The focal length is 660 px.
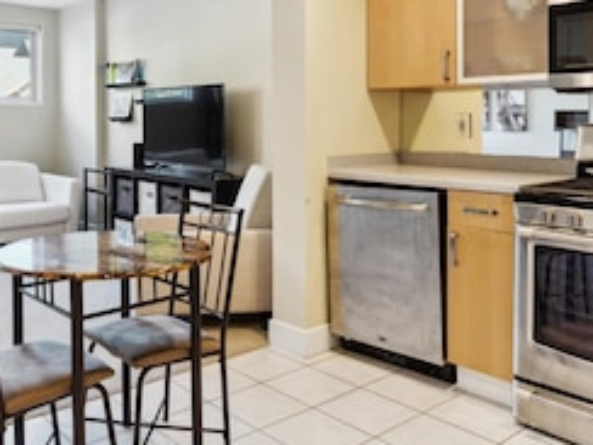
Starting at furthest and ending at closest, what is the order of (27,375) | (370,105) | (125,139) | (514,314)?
(125,139) > (370,105) > (514,314) > (27,375)

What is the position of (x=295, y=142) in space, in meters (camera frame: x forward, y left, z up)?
(3.58, 0.03, 0.44)

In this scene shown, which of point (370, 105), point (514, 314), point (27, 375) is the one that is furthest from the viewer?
point (370, 105)

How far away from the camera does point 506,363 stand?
3209mm

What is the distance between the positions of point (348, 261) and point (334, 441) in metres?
1.02

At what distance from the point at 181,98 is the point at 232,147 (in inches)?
23.6

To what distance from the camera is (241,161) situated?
5349 mm

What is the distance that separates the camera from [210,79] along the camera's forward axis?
5.51 metres

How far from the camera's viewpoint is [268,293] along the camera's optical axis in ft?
13.8

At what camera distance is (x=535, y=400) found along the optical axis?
3.06m

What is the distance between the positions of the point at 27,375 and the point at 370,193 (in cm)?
196

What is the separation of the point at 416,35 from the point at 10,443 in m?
2.71

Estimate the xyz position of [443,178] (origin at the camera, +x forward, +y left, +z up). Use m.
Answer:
(3.31, -0.65, 0.23)

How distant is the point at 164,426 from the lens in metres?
2.49

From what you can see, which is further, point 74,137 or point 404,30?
point 74,137

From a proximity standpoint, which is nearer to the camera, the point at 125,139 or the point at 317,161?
the point at 317,161

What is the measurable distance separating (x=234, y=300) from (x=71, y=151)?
12.7 ft

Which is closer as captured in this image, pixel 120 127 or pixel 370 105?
pixel 370 105

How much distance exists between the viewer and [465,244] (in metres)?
3.24

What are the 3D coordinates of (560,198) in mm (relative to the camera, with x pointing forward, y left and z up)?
(2883, -993, 126)

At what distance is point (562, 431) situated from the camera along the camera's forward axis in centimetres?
301

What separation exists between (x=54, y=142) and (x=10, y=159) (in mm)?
572

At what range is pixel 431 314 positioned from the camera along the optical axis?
11.1 ft
